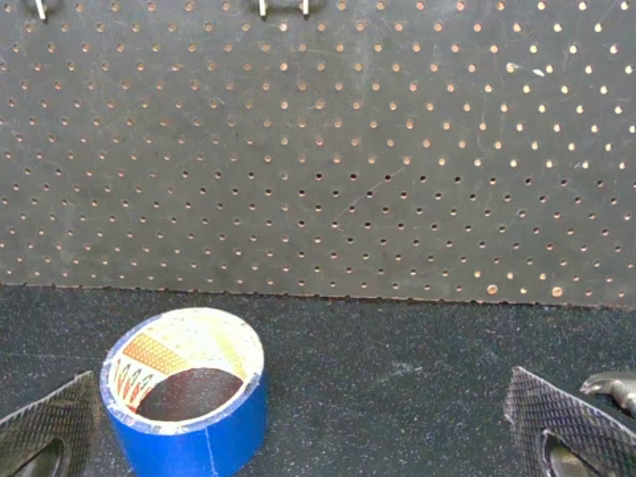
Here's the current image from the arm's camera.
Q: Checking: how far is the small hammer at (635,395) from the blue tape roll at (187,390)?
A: approx. 28.0 cm
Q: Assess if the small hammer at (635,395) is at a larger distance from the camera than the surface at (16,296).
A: no
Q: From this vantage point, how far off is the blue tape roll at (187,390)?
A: approx. 28.1 cm
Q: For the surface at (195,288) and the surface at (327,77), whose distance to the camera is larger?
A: the surface at (195,288)
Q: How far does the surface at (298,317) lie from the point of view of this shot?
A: approx. 34.6 cm
